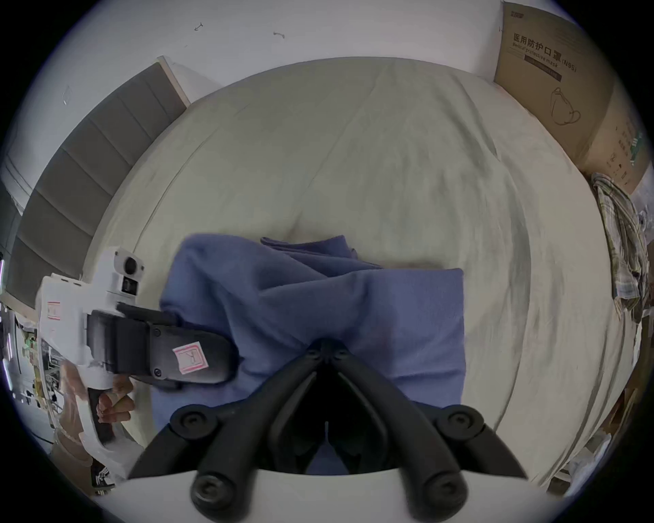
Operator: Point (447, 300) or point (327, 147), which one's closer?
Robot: Point (447, 300)
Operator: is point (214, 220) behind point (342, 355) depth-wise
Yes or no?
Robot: Yes
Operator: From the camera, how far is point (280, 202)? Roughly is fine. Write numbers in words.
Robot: Seven inches
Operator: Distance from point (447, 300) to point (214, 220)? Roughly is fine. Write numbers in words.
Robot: Nine inches
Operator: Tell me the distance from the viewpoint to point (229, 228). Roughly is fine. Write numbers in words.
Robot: Seven inches
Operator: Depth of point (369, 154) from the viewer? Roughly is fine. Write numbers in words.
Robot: Seven inches
